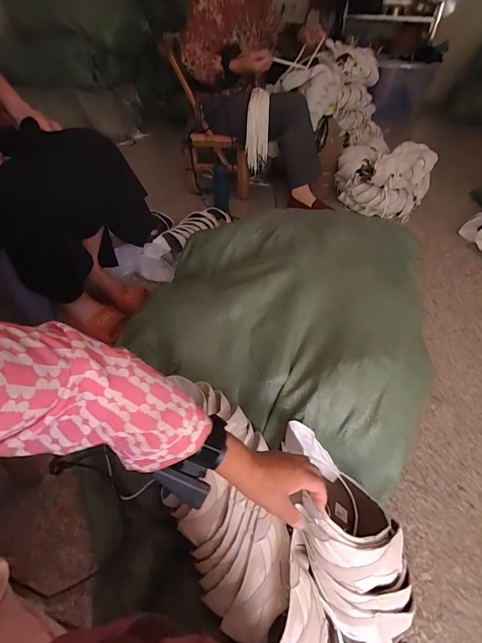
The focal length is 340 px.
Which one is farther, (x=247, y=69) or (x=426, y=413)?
(x=247, y=69)

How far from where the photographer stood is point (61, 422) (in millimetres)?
305

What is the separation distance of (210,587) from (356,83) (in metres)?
2.058

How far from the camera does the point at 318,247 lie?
802mm

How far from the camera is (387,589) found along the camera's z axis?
504mm

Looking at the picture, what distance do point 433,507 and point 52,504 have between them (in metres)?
0.780

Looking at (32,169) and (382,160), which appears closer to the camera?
(32,169)

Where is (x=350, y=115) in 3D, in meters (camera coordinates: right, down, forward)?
(0.546, -1.029, 1.693)

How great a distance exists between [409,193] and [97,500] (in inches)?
63.61

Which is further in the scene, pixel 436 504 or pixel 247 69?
pixel 247 69

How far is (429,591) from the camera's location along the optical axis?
599mm

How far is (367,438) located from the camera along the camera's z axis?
60.6 centimetres

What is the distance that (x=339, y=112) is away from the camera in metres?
1.631

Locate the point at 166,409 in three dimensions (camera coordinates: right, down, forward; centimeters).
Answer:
(-7.5, 8.9, 34.2)

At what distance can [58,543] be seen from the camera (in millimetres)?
646

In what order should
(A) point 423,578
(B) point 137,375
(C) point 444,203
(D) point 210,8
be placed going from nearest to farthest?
(B) point 137,375 → (A) point 423,578 → (D) point 210,8 → (C) point 444,203

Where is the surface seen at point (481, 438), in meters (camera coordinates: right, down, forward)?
(0.575, 0.280, 0.811)

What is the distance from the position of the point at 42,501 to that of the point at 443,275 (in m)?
1.405

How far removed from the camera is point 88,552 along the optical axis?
2.057 ft

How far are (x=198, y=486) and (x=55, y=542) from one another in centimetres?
47.1

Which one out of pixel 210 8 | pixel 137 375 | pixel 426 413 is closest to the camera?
pixel 137 375

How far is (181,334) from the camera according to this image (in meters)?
0.737

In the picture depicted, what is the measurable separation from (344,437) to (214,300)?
1.271 feet
